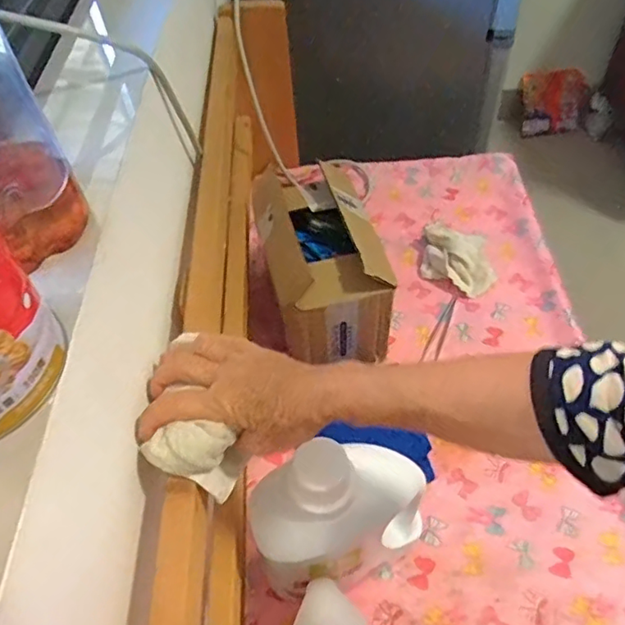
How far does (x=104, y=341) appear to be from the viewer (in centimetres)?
75.1

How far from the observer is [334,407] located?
366mm

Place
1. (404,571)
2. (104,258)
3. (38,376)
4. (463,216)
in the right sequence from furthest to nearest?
(463,216) → (104,258) → (404,571) → (38,376)

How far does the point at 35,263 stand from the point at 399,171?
79.2 centimetres

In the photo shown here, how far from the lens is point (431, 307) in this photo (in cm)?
86.3

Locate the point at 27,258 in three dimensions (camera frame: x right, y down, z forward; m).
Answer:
(-0.175, -0.033, 0.350)

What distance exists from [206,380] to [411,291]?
1.772 ft

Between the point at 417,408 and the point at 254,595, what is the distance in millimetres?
398

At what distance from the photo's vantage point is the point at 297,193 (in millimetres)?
780

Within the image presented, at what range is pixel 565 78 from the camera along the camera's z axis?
5.560 ft

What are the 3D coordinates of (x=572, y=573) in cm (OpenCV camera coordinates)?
(29.0, 29.2, 63.6)

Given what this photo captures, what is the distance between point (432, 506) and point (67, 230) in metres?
0.531

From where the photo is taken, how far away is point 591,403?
0.303 m

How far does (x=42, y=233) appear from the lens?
35.6cm

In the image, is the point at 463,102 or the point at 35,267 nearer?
the point at 35,267

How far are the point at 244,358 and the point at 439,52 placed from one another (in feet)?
3.114

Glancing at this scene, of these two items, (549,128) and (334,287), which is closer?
(334,287)

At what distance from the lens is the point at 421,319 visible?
2.804 ft

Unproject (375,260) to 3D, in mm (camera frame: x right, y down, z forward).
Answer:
(75, -62, 677)

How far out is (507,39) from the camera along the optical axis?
1.026 m

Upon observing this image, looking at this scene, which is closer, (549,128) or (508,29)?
(508,29)

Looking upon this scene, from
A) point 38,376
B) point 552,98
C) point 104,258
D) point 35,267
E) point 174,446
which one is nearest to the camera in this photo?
point 38,376

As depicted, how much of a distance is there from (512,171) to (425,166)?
0.502ft
